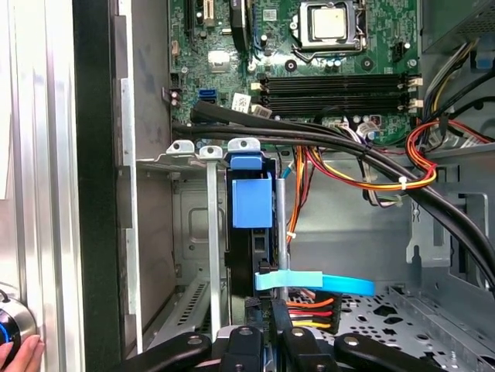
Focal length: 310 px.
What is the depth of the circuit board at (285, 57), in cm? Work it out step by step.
Physical size ≈ 24.3 cm
Opposite edges: (171, 61), (417, 54)
Size in pixels = √((417 - 171)² + (61 - 54)²) = 246 px
Distance = focal length · physical size / size in pixels = 310 · 24.3 / 246 = 30.6 cm
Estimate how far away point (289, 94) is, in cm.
29.6
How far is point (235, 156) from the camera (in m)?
0.162
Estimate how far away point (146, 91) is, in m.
0.237
